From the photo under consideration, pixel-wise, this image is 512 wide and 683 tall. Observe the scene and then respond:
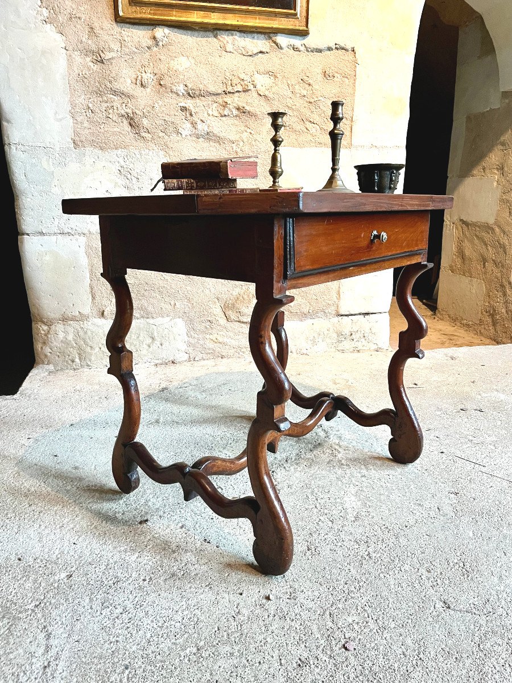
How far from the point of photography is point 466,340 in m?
3.65

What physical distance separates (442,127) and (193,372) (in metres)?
4.43

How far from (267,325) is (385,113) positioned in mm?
2054

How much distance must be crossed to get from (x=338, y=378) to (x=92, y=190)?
1.45 meters

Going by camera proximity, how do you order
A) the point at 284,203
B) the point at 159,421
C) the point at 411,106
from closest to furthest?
the point at 284,203 → the point at 159,421 → the point at 411,106

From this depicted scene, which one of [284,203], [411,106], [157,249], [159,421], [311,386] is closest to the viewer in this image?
[284,203]

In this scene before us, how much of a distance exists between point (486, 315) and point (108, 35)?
2.95 metres

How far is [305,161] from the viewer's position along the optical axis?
2520 mm

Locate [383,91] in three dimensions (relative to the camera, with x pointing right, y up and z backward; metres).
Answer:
(0.65, 1.28, -2.53)

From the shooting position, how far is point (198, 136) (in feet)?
7.84

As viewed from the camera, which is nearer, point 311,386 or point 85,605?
point 85,605

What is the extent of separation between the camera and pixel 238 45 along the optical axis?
2.32 metres

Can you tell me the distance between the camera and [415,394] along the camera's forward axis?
2.12 m

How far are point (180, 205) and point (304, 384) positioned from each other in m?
1.49

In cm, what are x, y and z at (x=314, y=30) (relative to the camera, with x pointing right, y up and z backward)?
(28, 149, -237)

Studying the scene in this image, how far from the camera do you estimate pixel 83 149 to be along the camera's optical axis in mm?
2270

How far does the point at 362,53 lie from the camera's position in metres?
2.46

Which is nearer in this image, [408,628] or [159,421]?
[408,628]

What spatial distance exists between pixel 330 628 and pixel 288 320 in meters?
1.85

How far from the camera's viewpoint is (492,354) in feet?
8.71

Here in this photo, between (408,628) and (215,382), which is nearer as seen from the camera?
(408,628)

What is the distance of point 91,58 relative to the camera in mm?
2193

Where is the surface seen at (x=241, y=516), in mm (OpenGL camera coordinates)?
(-33, -395, -1116)
